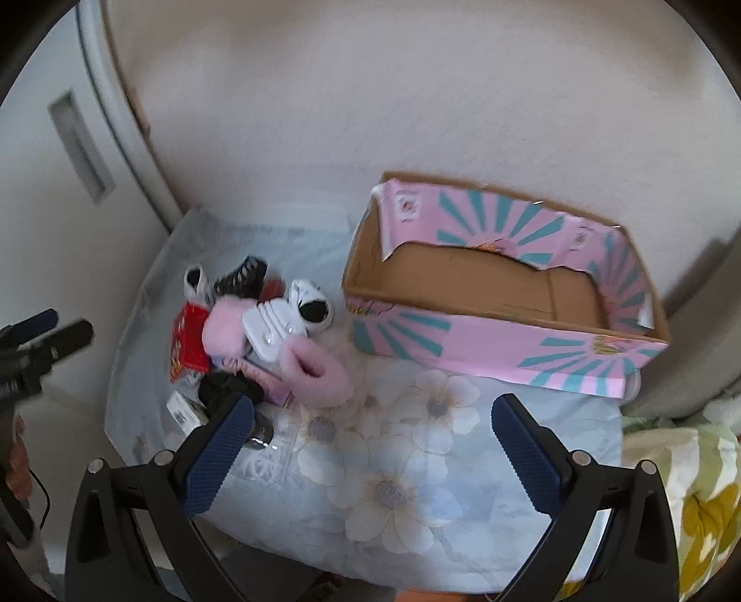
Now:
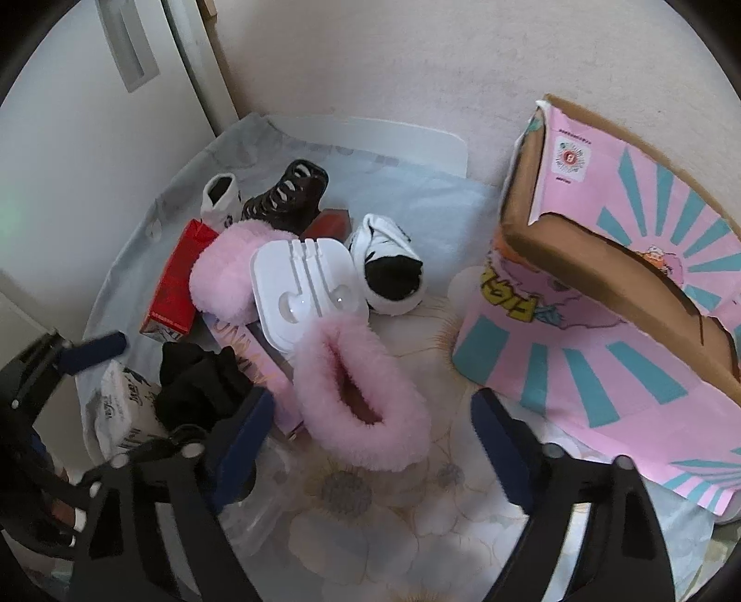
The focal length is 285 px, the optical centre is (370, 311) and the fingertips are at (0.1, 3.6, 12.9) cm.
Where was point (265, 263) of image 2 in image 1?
[248, 321]
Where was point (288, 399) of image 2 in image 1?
[278, 386]
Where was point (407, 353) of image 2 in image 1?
[333, 347]
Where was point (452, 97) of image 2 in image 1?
[329, 182]
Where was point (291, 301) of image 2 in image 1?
[267, 336]
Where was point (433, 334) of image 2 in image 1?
[344, 334]
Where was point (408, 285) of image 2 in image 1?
[322, 314]
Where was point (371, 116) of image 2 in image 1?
[279, 201]
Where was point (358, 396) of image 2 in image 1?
[313, 373]
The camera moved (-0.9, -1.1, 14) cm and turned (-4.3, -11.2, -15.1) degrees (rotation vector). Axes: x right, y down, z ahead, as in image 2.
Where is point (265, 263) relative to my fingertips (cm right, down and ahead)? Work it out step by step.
In image 1: (248, 321)
Lens distortion: too large to triangulate
Depth by eye ≈ 13.9 cm
Right of the camera ≈ -5.5 cm
Down from the camera ≈ -2.5 cm
From the fingertips = (right, down, depth) - fingertips = (-5.5, -2.5, 13.9) - (0.1, 3.6, 12.9) = (-5.6, -6.1, 1.0) cm
Between the fingers? no
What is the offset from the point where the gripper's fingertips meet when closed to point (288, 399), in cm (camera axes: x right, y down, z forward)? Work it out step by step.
In image 1: (278, 386)
Lens distortion: small
Corrected for the turn = (278, 386) rotated by (4.3, 11.2, 15.1) degrees = (324, 343)
Shift in y = 343 - 399 = -56 px
Pixels from centre = 343 - 311 = 32 px
Depth = (focal length · move down - pixels from centre · move ahead) / shift = (285 · (-1.1) - 32 · 14) / (-56) = (-313.5 - 448) / (-56) = -761.5 / (-56) = 13.6 cm
Right of the camera ≈ -4.2 cm
Down from the camera ≈ 4.5 cm
From the fingertips = (right, down, depth) - fingertips = (-4.2, 4.5, 13.6) - (0.1, 3.6, 12.9) = (-4.3, 0.9, 0.7) cm
Between the fingers? maybe
